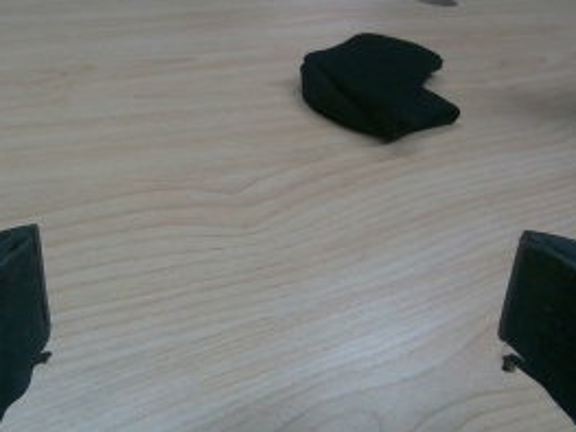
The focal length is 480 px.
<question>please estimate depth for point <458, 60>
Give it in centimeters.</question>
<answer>Its depth is about 41 centimeters.</answer>
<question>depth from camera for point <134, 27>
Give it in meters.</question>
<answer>It's roughly 0.39 meters from the lens.</answer>
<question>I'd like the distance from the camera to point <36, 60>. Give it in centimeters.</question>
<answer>Depth: 31 centimeters.</answer>
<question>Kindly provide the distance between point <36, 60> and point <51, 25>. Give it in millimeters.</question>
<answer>Straight line: 74 millimeters.</answer>
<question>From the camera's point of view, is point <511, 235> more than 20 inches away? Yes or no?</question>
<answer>No</answer>
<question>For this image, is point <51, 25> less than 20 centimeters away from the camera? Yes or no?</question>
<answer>No</answer>
